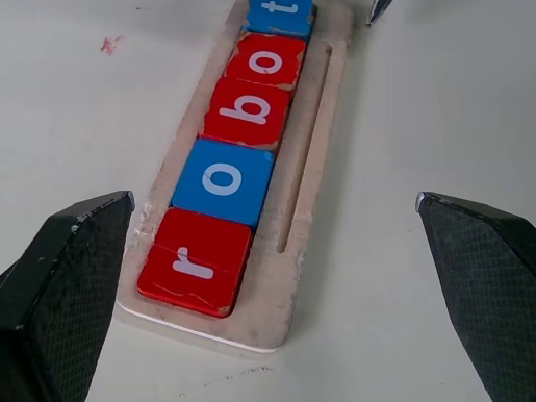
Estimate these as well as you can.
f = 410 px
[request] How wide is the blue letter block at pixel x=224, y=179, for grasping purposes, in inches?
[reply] 1.2 in
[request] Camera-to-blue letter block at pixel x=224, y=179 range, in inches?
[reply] 5.9 in
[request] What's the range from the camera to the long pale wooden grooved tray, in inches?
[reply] 5.1 in
